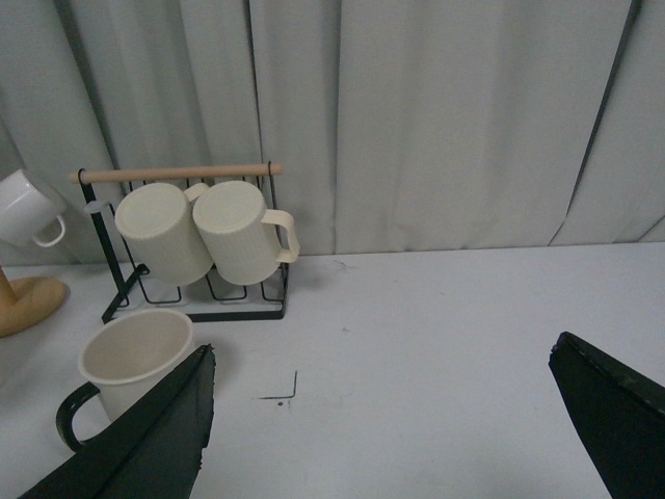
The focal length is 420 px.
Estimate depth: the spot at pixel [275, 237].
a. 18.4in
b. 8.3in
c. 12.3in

a

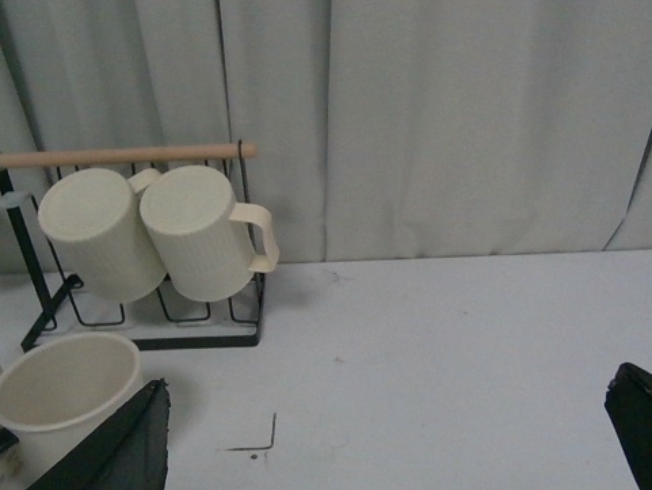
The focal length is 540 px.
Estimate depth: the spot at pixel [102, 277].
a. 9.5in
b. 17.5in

b

